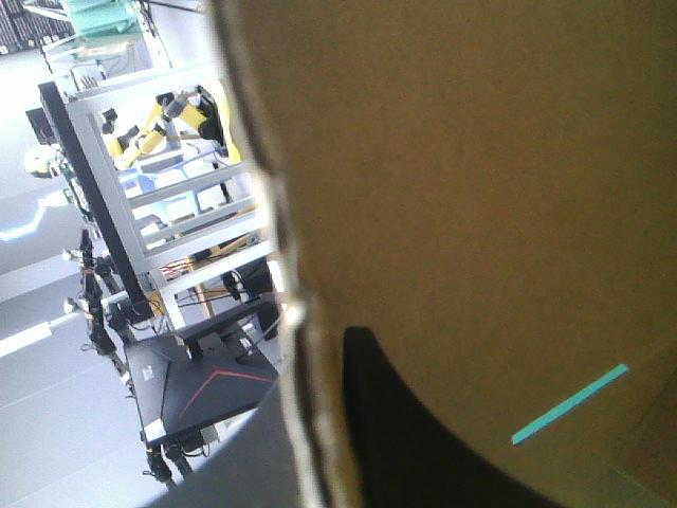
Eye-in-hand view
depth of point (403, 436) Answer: 7 cm
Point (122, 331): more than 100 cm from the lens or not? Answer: Yep
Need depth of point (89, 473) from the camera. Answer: 321 cm
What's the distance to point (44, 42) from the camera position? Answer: 423 cm
